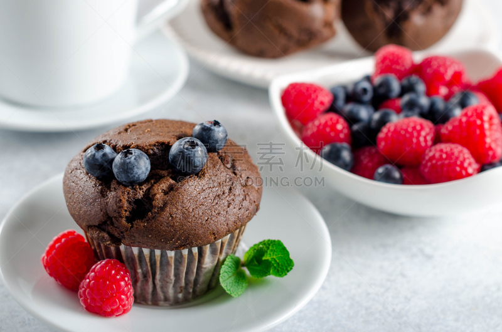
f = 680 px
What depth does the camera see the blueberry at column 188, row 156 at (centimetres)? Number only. 24.6
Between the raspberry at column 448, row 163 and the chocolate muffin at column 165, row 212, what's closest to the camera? chocolate muffin
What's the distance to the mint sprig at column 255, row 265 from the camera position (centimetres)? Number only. 26.5
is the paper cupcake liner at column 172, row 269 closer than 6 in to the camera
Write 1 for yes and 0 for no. 0
